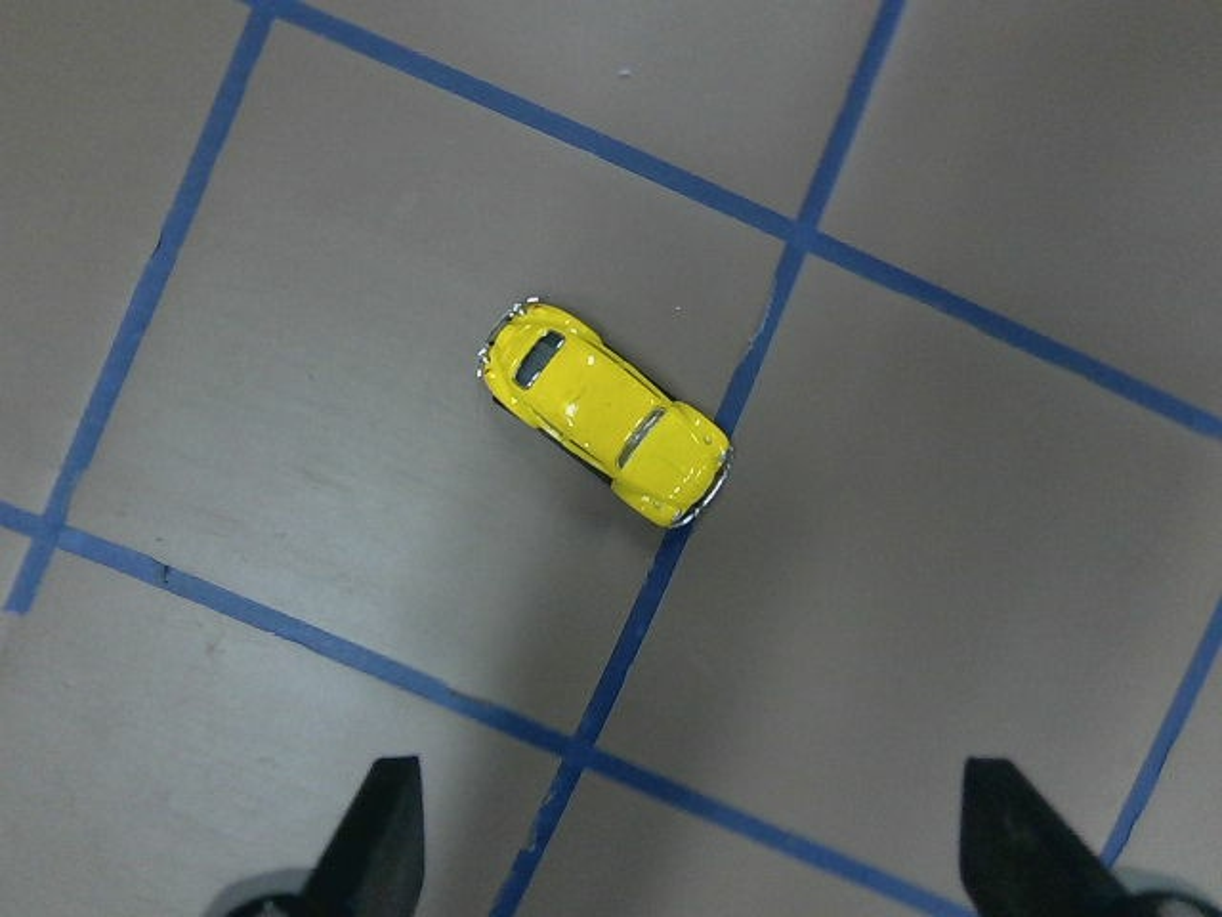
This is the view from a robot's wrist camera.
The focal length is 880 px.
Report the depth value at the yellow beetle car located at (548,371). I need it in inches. Depth: 13.5 inches.
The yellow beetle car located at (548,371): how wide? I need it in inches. 1.7 inches
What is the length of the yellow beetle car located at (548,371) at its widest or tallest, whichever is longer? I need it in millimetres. 110 millimetres or so.
